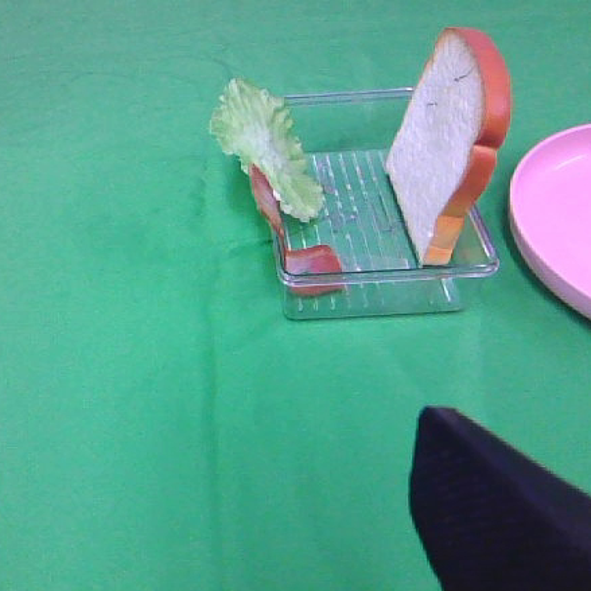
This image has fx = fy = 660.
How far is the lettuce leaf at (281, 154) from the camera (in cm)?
48.7
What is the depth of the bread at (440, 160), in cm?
42.5
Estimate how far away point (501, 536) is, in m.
0.091
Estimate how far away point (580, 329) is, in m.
0.430
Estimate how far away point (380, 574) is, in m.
0.337
